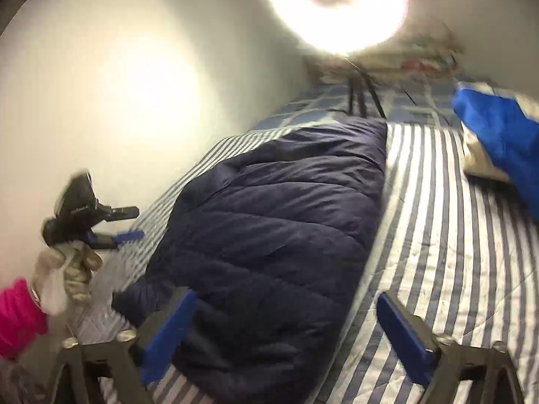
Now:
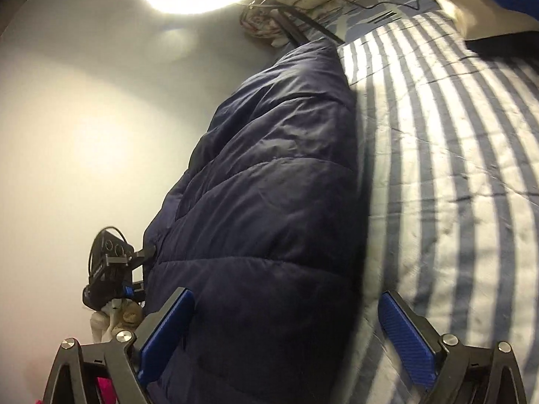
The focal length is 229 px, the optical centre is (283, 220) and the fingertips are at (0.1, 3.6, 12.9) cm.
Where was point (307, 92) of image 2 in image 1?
[369, 159]
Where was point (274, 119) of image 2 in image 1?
[348, 164]
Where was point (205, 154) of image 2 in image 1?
[275, 153]
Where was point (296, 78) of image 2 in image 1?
[366, 146]
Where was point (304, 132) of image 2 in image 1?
[365, 180]
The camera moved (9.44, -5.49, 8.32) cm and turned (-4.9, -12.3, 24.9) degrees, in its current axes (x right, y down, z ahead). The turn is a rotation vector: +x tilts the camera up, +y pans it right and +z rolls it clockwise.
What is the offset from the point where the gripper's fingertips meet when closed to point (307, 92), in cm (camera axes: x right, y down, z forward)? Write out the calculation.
Match in image 1: (369, 159)
Lens distortion: too large to triangulate
Depth ≈ 13.8 cm
Right of the camera ≈ 1.6 cm
Down from the camera ≈ -8.7 cm
Offset = (right, down, depth) − fingertips = (1.6, -8.7, 13.8) − (0.1, 3.6, 12.9) = (1.5, -12.3, 0.9) cm
If I closed now, would that point be between the fingertips? no
